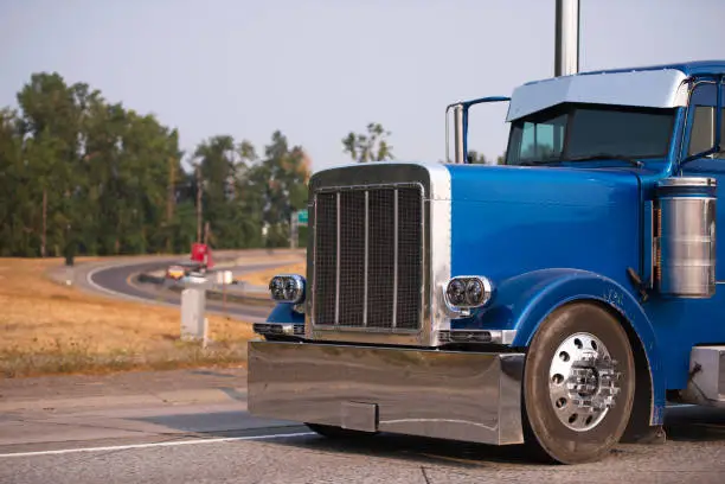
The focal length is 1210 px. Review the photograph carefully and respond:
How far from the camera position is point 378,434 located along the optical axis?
32.1 ft

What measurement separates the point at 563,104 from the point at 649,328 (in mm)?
2196

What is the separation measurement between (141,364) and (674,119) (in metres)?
9.35

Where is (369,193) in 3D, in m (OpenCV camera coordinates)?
(0.05, -0.33, 8.36)

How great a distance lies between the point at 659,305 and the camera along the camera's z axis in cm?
866

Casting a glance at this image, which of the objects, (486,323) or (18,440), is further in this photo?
(18,440)

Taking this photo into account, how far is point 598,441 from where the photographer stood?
7934 mm

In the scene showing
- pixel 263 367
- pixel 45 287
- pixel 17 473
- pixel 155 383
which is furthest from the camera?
pixel 45 287

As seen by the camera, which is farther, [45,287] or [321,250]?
[45,287]

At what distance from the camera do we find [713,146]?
347 inches

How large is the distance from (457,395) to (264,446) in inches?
74.5

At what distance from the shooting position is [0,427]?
1016 cm

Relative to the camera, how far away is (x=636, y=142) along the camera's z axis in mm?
9094

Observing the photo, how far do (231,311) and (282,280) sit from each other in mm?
44119

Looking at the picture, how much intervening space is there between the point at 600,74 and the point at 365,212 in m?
2.43

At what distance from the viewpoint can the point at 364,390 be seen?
8141mm

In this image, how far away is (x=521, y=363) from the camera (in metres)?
7.49

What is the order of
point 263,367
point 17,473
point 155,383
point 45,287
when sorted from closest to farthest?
point 17,473, point 263,367, point 155,383, point 45,287

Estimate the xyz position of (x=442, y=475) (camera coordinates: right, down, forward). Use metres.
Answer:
(0.50, 1.44, 7.47)

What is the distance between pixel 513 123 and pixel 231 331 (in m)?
22.3

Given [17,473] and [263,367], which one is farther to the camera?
[263,367]

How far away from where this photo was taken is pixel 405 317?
806 centimetres

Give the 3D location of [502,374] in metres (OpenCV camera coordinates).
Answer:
(0.86, 0.81, 7.42)
